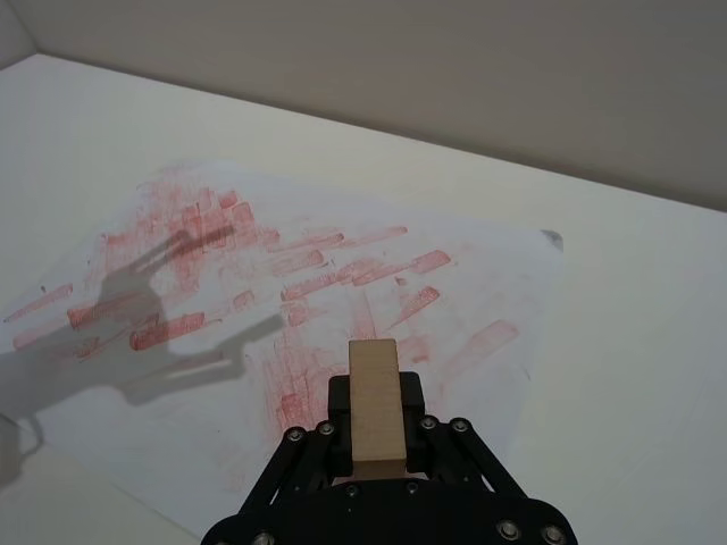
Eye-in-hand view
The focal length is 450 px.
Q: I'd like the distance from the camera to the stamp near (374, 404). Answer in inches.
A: 6.1
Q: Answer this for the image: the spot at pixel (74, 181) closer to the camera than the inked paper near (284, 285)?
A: No.
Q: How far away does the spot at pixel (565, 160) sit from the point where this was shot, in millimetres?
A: 295
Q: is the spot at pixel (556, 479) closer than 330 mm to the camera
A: Yes.
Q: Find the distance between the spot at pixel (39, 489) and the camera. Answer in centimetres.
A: 19.5
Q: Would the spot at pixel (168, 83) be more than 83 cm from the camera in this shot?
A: No.
